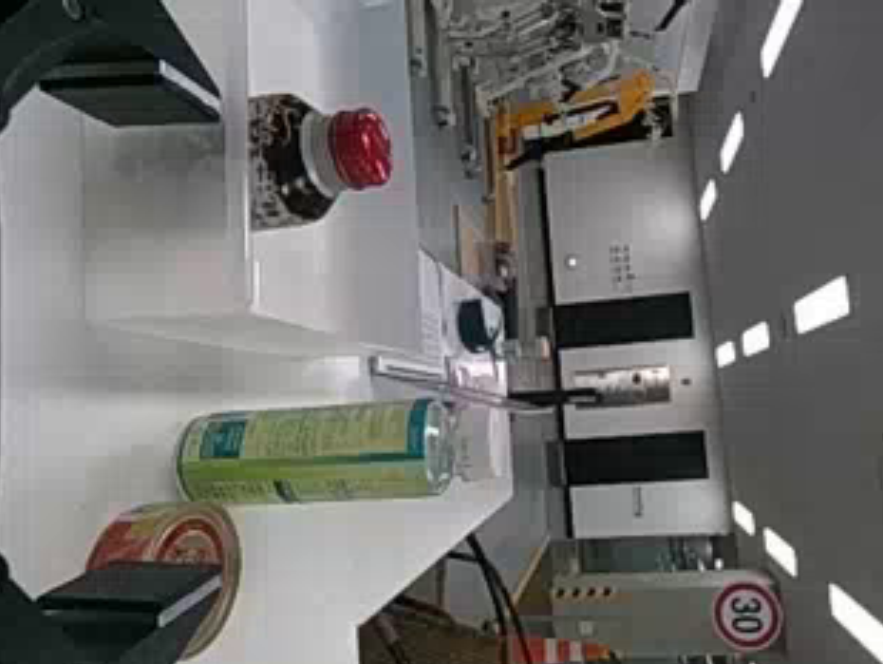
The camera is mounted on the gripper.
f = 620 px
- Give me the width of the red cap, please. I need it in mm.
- Roughly 27 millimeters.
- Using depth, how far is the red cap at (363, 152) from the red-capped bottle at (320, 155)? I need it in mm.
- The distance is about 20 millimeters.
